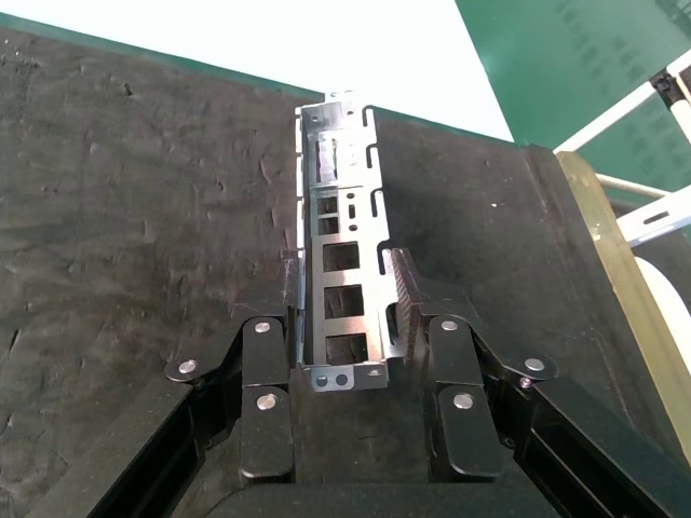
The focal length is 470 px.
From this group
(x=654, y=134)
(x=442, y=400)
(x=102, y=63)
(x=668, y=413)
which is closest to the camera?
(x=442, y=400)

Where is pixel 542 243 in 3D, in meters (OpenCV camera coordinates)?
(0.119, -0.009, 0.291)

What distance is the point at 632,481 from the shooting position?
0.079m

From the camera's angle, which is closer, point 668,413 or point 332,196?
point 332,196

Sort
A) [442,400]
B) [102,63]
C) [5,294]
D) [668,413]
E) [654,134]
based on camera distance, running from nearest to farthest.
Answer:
[442,400] → [5,294] → [102,63] → [668,413] → [654,134]

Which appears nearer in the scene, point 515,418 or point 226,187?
point 515,418

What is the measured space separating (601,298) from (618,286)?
20mm

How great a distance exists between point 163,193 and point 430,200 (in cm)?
14.0

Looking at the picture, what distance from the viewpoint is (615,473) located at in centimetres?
8.2

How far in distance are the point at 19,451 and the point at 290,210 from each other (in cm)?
12.9

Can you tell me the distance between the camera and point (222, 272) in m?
0.176

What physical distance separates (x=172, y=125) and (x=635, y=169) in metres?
1.477

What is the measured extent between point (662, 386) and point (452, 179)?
0.171 m

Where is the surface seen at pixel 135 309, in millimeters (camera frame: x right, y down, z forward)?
(-70, 17, 152)

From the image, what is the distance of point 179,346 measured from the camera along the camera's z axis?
15.5 centimetres

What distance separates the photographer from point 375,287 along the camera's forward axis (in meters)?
0.162

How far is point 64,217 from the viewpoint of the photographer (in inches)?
6.05

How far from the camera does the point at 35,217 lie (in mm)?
149

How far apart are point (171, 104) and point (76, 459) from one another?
14.2 cm

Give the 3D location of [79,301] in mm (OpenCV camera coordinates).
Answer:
(-85, 14, 144)

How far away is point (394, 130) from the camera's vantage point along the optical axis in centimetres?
26.8

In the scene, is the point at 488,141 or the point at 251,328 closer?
the point at 251,328

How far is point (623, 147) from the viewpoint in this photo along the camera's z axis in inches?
53.29
